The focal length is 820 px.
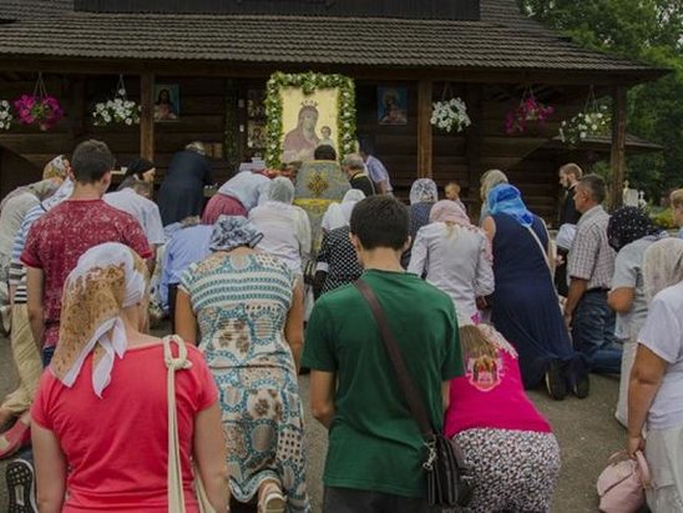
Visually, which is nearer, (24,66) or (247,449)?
(247,449)

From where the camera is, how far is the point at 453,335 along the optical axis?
11.0 ft

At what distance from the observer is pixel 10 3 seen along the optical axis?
20547 mm

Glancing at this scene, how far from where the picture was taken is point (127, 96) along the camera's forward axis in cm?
1500

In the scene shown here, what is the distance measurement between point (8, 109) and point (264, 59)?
15.4 feet

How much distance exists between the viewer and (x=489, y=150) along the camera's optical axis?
52.6 ft

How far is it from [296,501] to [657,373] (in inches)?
79.5

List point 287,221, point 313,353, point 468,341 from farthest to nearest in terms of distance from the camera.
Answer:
point 287,221
point 468,341
point 313,353

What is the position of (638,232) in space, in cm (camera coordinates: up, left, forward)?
(18, -228, 646)

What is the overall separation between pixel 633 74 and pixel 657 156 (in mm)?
42591

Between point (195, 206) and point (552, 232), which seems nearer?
point (195, 206)

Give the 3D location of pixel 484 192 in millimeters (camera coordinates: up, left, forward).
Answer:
(603, -1350, 7889)

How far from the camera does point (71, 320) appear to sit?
265 centimetres

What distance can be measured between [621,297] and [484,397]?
291 cm

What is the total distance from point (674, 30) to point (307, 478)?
57.5 metres

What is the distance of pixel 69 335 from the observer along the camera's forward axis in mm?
2645

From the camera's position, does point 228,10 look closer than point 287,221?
No

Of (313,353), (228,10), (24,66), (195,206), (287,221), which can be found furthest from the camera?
(228,10)

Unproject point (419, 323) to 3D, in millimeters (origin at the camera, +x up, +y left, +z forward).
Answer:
(-263, -303, 3235)

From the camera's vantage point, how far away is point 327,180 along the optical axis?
8754 millimetres

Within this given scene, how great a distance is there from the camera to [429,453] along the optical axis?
322cm

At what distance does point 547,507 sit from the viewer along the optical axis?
3.94 m

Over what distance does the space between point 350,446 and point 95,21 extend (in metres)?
13.3
